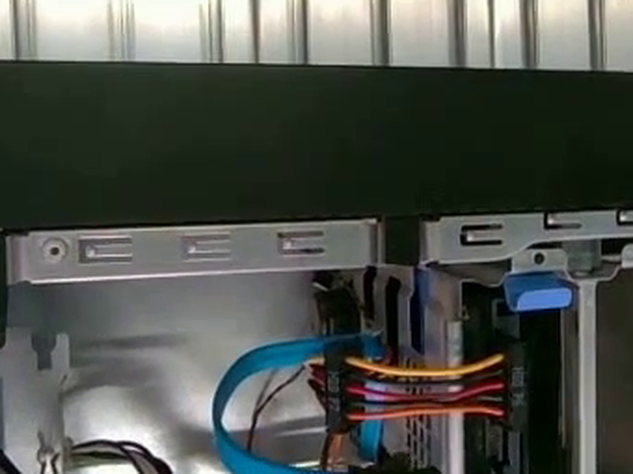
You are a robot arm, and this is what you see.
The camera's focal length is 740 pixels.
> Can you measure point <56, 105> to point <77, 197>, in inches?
0.8 inches
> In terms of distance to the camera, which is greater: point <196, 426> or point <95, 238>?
Point <196, 426>
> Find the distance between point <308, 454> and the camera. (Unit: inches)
14.2 inches
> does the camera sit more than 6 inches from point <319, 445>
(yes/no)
Yes
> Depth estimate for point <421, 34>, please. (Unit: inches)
14.0 inches
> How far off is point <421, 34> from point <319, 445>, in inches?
8.1 inches
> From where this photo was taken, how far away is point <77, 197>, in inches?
6.3 inches
